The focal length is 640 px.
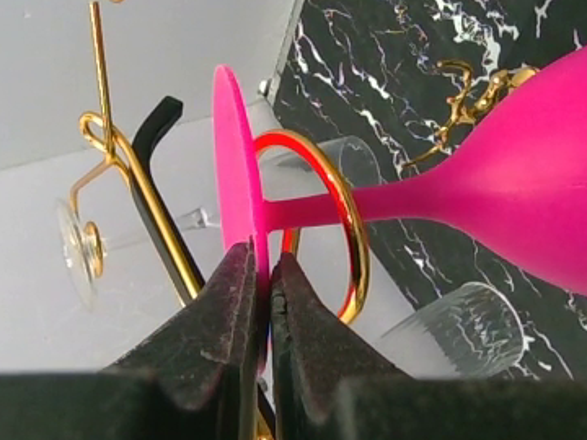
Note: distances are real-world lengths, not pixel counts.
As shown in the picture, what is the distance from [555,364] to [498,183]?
0.378m

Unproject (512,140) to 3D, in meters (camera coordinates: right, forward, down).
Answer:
(0.052, 0.151, -0.019)

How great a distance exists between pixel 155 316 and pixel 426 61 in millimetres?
324

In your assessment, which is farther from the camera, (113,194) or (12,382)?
(113,194)

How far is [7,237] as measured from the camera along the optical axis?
591mm

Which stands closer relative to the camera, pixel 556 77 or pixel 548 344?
pixel 556 77

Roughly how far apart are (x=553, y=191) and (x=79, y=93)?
1.794 ft

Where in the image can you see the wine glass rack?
(101, 61)

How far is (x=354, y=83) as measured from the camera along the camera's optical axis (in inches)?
22.78

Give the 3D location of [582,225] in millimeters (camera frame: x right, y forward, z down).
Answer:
(65, 145, 1)

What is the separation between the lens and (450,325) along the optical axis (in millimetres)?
366

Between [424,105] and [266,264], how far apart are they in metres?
0.409

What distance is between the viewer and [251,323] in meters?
0.100

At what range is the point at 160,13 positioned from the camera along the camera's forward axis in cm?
58.1

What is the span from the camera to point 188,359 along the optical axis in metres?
0.082

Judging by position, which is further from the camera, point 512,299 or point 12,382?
point 512,299

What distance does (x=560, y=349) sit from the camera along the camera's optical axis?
1.552ft

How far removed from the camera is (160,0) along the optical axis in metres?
0.569
